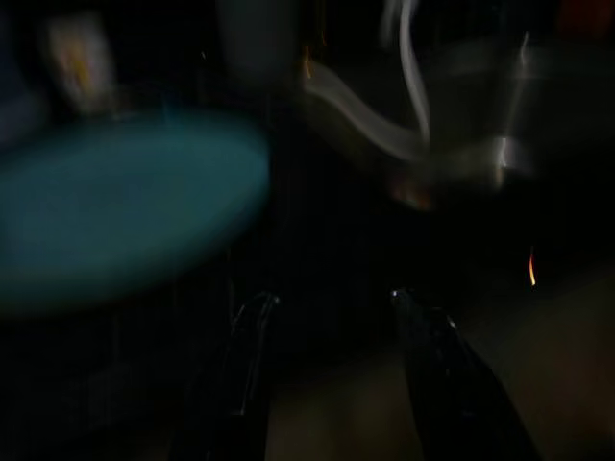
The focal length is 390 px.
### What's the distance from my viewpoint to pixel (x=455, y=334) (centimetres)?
8.6

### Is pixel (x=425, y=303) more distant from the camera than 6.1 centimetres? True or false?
true

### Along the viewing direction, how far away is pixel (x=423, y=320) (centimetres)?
9.0

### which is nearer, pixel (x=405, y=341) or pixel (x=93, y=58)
pixel (x=405, y=341)

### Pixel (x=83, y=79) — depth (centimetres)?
46.3

